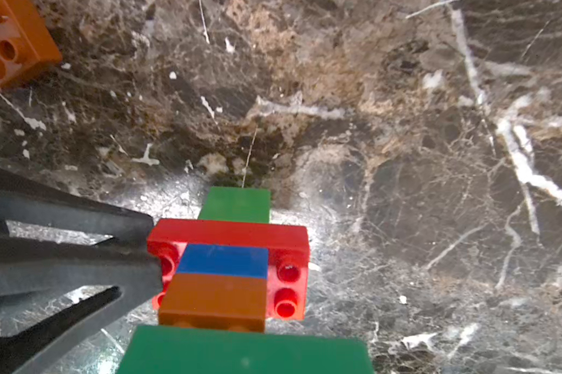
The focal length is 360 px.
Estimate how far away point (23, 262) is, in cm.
10.9
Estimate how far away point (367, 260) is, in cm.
20.4
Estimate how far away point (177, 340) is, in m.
0.098
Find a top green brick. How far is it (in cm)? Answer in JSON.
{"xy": [233, 205], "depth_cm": 17.1}
